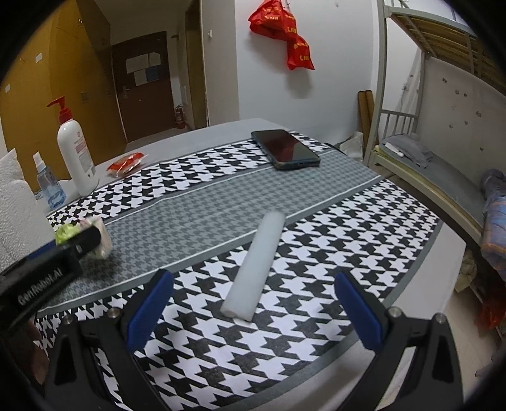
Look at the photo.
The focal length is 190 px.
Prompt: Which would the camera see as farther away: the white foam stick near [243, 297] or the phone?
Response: The phone.

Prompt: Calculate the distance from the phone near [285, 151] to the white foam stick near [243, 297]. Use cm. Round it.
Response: 25 centimeters.

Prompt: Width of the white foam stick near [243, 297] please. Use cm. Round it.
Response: 2 centimeters.

